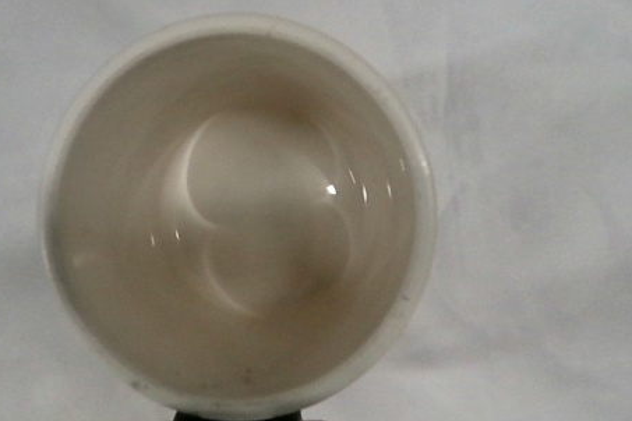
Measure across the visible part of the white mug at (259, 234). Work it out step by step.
Physical size ≈ 9.8 cm
Opposite edges: (113, 60), (369, 365)
Apparent size = sqrt((369 - 113)^2 + (365 - 60)^2) = 398 px
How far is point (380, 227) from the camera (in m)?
0.18
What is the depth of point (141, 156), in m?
0.16
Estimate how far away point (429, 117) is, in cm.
23.0
